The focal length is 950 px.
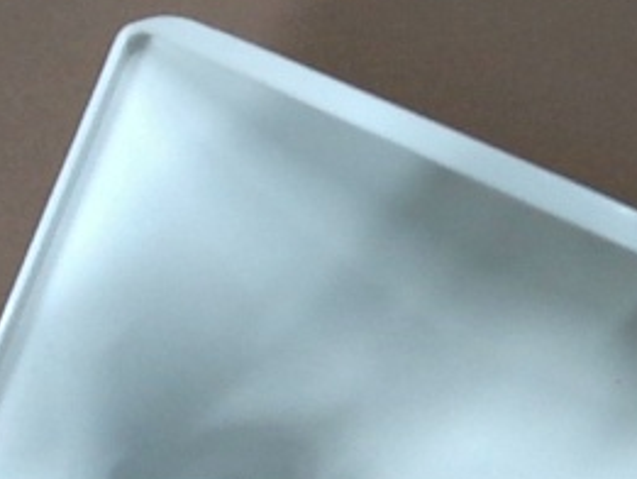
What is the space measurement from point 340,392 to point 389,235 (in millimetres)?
34

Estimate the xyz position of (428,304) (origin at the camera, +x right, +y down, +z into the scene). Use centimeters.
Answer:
(2.1, 1.2, 18.6)

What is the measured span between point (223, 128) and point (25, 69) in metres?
0.09

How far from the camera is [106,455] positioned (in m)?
0.19

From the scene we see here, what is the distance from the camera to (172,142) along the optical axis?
170 millimetres

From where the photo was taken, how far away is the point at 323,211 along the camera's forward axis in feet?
0.59

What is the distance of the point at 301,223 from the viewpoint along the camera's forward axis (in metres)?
0.18

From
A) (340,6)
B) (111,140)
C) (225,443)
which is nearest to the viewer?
(111,140)

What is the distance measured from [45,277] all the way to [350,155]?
0.06m

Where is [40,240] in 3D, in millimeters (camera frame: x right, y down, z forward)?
(-50, 0, 170)

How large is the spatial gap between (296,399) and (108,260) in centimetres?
4.6

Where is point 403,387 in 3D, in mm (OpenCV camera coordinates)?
(17, 29, 190)

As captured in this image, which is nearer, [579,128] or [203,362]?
[203,362]

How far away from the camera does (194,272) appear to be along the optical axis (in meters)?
0.18

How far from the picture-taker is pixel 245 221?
17.8cm

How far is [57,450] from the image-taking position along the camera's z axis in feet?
0.61

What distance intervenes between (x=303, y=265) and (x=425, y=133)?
6.3 cm

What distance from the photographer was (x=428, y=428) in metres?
0.19

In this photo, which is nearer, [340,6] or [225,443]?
[225,443]

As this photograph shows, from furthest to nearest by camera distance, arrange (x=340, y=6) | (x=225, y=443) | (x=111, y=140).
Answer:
(x=340, y=6)
(x=225, y=443)
(x=111, y=140)

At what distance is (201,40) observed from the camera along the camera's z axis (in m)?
0.15

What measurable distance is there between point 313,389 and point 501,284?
42 millimetres

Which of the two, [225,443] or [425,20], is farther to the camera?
[425,20]
